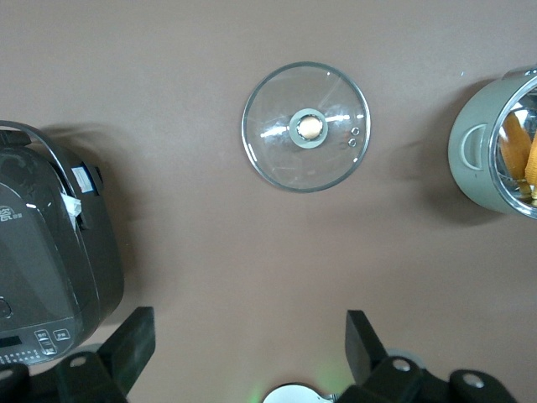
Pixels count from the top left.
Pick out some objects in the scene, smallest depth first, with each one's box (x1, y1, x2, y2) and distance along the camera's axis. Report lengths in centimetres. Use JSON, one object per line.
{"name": "black rice cooker", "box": [0, 121, 123, 364], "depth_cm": 47.1}
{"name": "yellow corn cob", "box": [499, 113, 532, 196], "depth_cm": 55.7}
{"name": "glass pot lid", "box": [493, 86, 537, 216], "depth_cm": 55.7}
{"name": "glass pot lid", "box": [242, 62, 370, 192], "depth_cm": 58.0}

